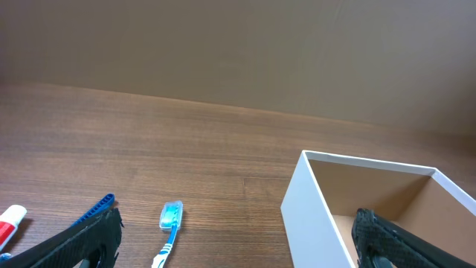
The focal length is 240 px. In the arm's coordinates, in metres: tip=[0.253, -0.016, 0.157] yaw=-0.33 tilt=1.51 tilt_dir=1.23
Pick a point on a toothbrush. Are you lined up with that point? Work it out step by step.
Toothbrush: pixel (169, 222)
Where the gripper would land, going straight down: below the image
Offset right in the image ~ -0.050 m
Offset up in the image ~ 0.125 m
Image right, in the arm's axes = (cos(yaw), sin(yaw)) = (cos(-0.33), sin(-0.33)) = (0.946, -0.324)
Image up, in the arm's axes = (-sin(yaw), cos(yaw)) = (0.324, 0.946)
Move = offset right * image right + offset up * image up = -0.050 * (0.946, -0.324) + 0.125 * (0.324, 0.946) = (-0.007, 0.134) m
New position = tip + move = (0.253, -0.016) + (-0.007, 0.134) = (0.246, 0.118) m
Distance to move = sqrt((-0.007)**2 + 0.134**2) = 0.134 m
Lined up (within 0.02 m)? 0.134 >= 0.02, so no
